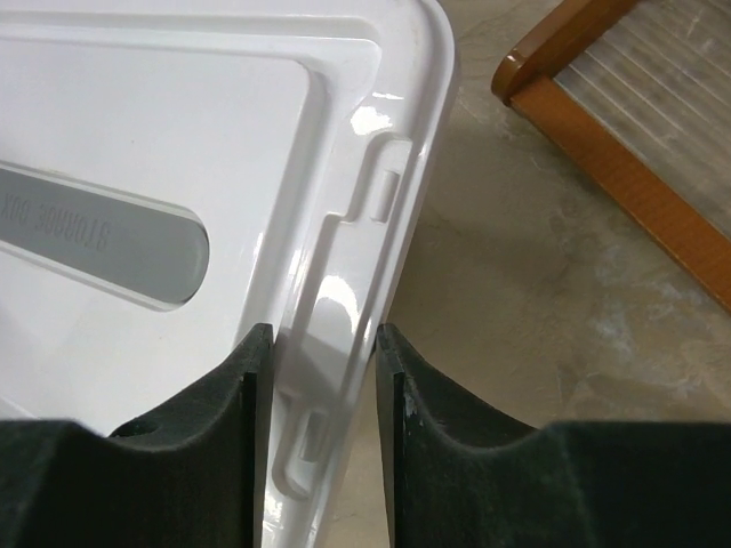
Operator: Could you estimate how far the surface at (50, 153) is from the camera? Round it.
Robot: 20 cm
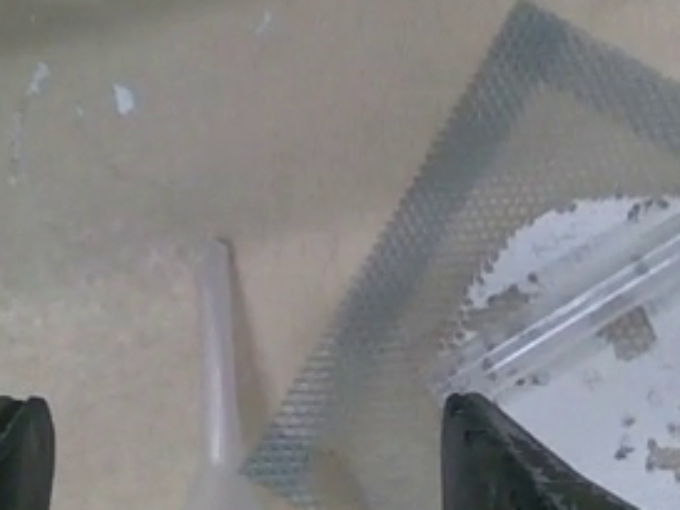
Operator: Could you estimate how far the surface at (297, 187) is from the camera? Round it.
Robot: 25 cm
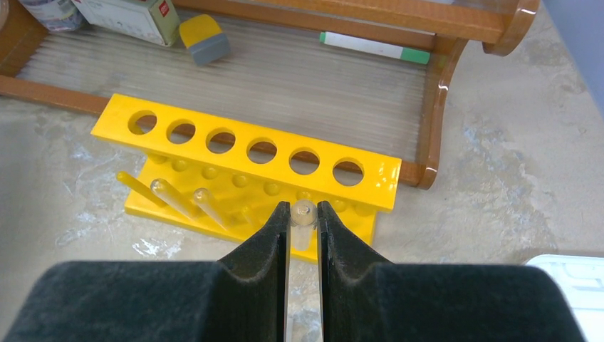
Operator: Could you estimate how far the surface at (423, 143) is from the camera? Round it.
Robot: 30 cm
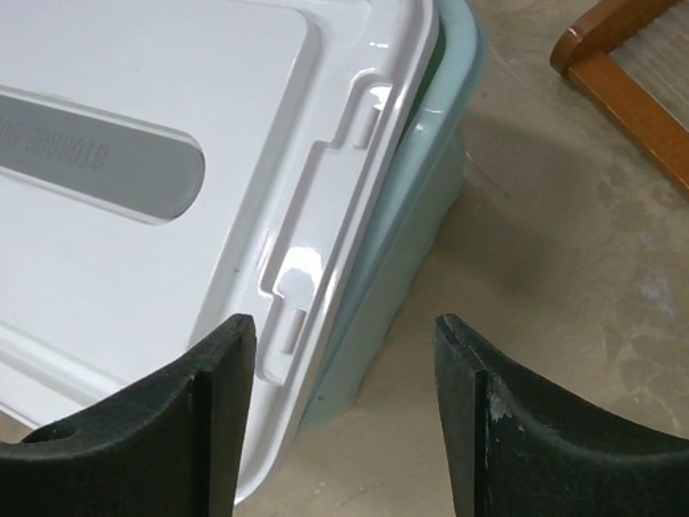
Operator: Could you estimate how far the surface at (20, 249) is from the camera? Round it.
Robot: 24 cm
